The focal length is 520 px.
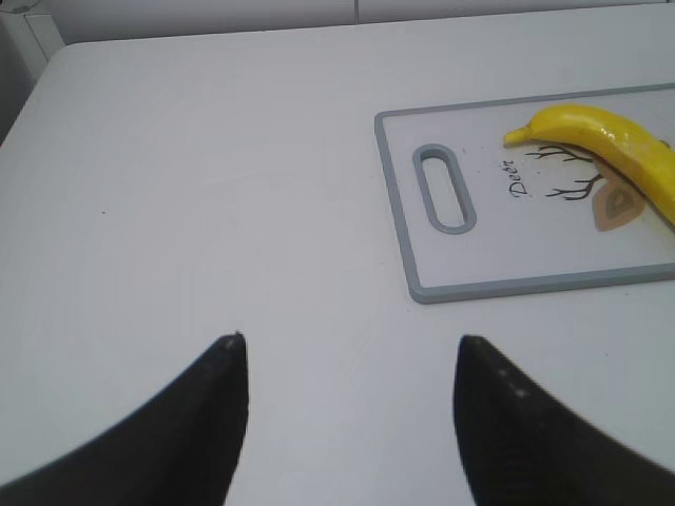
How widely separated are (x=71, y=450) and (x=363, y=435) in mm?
187

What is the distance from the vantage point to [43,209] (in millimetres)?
476

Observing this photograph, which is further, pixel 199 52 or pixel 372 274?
pixel 199 52

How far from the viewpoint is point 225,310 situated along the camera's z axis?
39.7 cm

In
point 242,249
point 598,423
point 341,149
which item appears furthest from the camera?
point 341,149

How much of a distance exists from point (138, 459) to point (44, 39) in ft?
2.481

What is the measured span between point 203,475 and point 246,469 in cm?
25.8

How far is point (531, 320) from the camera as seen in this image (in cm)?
38.1

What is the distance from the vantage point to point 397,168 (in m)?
0.482

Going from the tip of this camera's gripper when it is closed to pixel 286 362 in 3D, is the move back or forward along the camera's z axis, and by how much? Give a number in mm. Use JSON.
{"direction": "forward", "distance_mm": 247}

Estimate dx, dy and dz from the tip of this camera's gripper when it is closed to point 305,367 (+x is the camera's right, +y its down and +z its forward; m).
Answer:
(-0.027, 0.059, 0.244)

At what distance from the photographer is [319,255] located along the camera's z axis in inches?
16.80

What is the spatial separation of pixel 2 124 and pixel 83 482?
0.725 meters

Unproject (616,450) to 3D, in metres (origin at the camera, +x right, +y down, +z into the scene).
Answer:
(0.039, 0.030, 0.074)

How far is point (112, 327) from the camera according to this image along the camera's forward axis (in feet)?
1.287

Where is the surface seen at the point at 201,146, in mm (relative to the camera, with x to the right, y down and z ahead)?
(-140, -93, 523)

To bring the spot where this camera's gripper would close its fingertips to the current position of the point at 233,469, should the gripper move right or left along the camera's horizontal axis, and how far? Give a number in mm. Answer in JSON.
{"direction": "left", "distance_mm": 24}

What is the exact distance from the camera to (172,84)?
0.594 m

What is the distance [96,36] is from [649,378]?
71.6 cm

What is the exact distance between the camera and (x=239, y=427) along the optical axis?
0.112m

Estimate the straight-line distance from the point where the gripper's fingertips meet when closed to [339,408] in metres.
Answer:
0.238

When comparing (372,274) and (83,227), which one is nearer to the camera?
(372,274)

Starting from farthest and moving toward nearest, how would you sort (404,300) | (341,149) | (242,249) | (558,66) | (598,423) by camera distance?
(558,66) → (341,149) → (242,249) → (404,300) → (598,423)

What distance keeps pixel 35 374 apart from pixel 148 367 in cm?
8.0

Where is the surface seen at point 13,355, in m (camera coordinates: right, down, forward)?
(-0.238, 0.086, 0.380)

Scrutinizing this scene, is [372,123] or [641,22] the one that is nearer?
[372,123]

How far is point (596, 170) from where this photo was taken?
18.34 inches
